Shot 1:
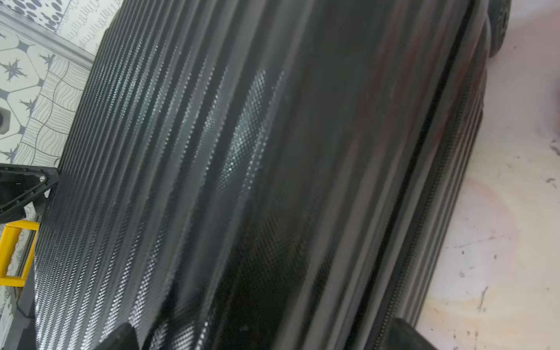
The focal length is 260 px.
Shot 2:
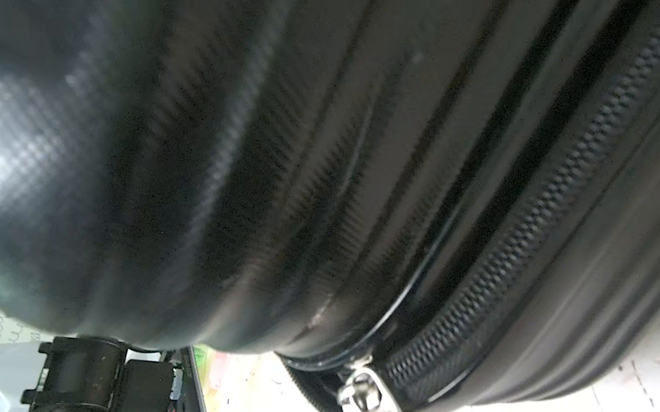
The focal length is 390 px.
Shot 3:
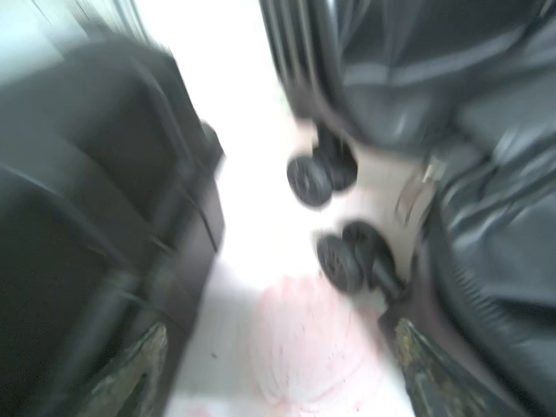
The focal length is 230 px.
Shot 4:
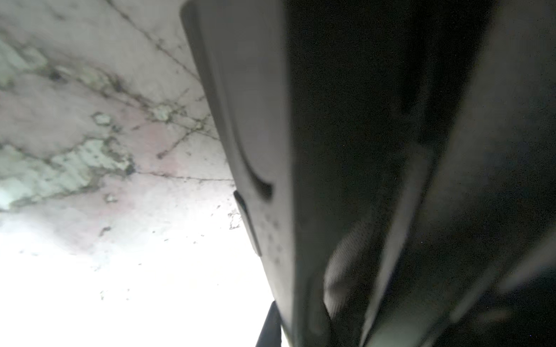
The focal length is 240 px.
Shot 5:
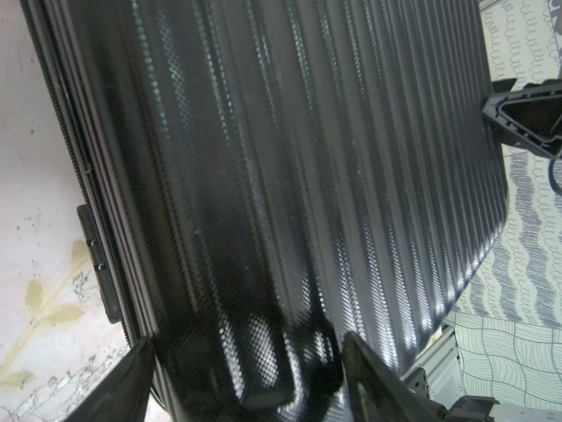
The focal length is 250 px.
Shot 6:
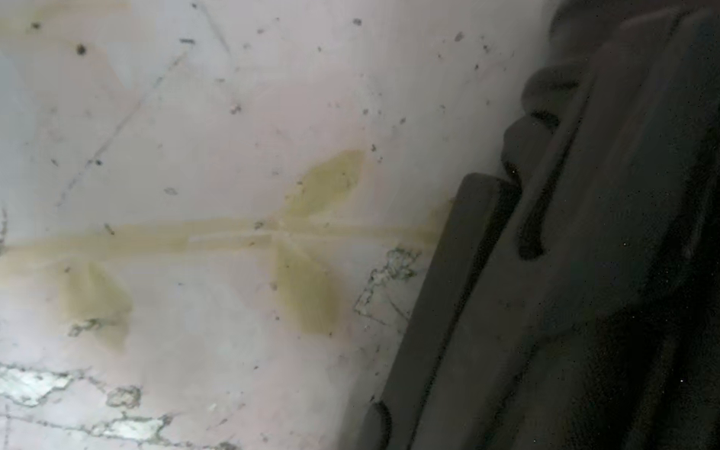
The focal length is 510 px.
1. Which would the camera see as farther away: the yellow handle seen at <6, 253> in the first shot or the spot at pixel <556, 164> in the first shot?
yellow handle seen at <6, 253> in the first shot
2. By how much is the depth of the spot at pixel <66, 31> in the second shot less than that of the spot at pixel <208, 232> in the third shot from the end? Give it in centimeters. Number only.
7.1
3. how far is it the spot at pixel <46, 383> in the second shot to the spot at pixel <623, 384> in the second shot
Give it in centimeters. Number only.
53.3
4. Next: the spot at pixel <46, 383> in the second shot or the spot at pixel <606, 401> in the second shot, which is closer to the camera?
spot at pixel <606, 401> in the second shot
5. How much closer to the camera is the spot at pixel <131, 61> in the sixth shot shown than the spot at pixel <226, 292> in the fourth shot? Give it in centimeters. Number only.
4.5
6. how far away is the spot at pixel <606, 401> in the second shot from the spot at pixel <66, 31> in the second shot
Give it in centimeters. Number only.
19.6
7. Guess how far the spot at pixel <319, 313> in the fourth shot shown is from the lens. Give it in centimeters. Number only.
7.3
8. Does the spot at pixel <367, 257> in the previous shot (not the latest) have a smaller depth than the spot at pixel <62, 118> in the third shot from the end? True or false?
False
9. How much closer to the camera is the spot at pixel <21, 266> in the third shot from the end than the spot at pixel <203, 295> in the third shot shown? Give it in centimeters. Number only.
12.9
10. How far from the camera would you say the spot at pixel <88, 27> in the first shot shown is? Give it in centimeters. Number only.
55.8
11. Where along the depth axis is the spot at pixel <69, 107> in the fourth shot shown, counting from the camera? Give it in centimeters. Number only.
7.4
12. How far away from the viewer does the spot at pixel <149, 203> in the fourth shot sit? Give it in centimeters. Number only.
10.2
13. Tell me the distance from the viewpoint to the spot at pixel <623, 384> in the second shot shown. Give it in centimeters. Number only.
14.0
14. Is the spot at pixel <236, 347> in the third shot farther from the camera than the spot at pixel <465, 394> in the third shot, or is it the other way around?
spot at pixel <236, 347> in the third shot
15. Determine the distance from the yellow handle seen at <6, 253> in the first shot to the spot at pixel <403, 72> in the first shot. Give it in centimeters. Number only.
72.2
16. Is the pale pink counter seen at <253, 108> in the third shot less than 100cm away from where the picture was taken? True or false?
True
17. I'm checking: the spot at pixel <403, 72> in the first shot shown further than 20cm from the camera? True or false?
False
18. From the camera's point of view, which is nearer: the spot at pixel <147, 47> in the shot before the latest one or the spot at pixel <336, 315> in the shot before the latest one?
spot at pixel <147, 47> in the shot before the latest one
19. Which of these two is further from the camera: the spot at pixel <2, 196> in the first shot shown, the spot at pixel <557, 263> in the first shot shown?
spot at pixel <2, 196> in the first shot shown
